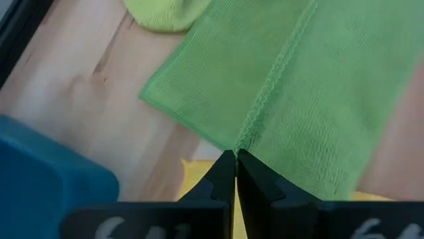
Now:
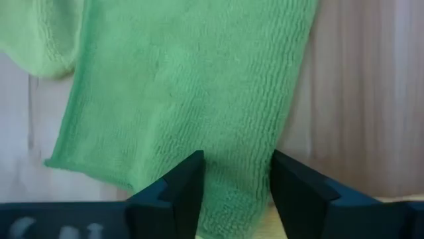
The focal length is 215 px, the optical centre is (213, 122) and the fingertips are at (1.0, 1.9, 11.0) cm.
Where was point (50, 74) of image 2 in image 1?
[156, 26]
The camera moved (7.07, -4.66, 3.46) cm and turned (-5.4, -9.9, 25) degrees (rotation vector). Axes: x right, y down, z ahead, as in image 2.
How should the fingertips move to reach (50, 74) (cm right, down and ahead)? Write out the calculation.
Match in image 1: (156, 26)
Lens distortion: small
Corrected for the turn = (156, 26) rotated by (5.4, 9.9, -25) degrees = (153, 32)
Shift in x = 153 − 50 = 103 px
Pixels from centre = 153 − 213 = -60 px
Depth = (focal length × move right − pixels from centre × move ahead) / shift = (215 × 7.07 − (-60) × 3.46) / 103 = (1520.05 − (-207.6)) / 103 = 1727.65 / 103 = 16.8 cm
Right of the camera ≈ -12.9 cm
Down from the camera ≈ -3.7 cm
From the fingertips = (right, down, depth) − fingertips = (-12.9, -3.7, 16.8) − (1.0, 1.9, 11.0) = (-13.9, -5.6, 5.8) cm
Between the fingers? no
